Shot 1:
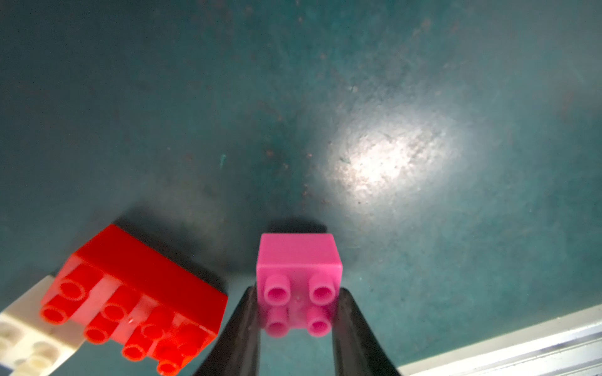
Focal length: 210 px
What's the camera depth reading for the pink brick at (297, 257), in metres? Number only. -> 0.078
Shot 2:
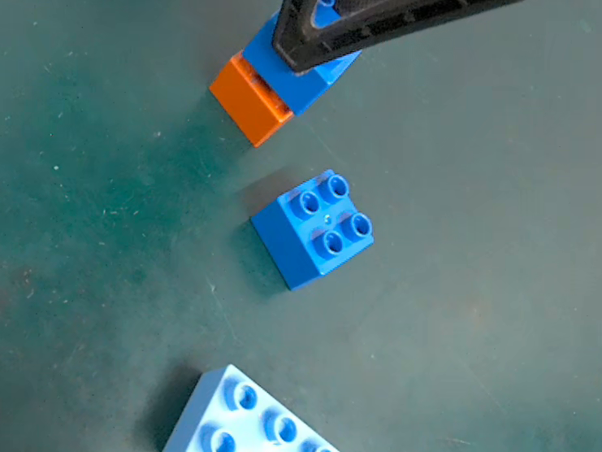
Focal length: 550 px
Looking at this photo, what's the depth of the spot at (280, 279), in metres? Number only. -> 0.216
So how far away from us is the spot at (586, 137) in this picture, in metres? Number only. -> 0.381
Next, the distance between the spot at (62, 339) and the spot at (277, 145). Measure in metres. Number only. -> 0.122
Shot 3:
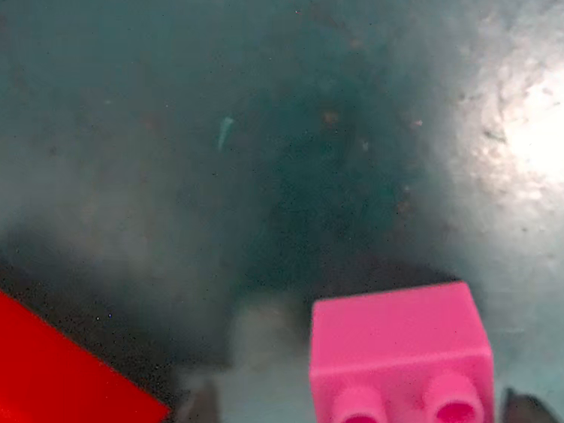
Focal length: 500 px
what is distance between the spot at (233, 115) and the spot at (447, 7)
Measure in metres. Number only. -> 0.041
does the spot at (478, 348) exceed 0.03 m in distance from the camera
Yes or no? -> Yes.
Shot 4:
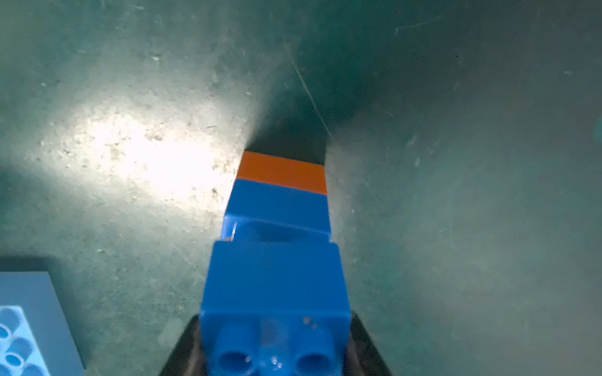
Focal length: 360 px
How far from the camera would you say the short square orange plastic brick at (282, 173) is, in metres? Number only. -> 0.132
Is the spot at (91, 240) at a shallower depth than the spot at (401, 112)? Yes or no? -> No.
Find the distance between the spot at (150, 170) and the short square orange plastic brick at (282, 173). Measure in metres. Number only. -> 0.057
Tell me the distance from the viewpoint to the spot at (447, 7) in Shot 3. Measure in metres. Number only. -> 0.077
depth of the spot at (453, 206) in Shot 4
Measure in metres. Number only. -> 0.155
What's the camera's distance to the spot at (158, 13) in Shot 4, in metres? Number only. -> 0.116
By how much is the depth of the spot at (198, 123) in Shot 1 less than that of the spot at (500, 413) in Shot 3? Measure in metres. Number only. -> 0.031
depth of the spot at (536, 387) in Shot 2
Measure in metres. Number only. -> 0.277
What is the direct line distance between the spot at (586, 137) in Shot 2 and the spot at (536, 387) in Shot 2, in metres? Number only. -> 0.161
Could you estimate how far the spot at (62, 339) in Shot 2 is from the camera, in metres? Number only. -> 0.157
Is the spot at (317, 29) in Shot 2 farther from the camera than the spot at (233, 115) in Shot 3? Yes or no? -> Yes.
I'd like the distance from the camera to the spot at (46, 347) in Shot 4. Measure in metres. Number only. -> 0.171
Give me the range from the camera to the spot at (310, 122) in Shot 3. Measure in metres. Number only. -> 0.088
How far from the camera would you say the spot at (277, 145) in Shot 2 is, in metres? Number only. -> 0.241
